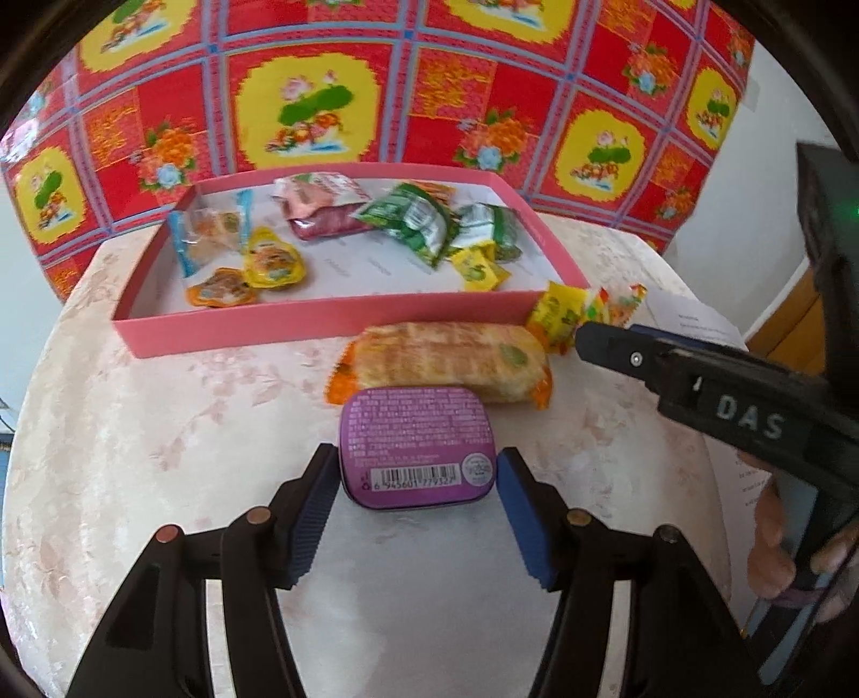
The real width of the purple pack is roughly 57 mm.
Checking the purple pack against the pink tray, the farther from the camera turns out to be the pink tray.
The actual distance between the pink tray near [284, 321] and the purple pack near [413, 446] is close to 87 mm.
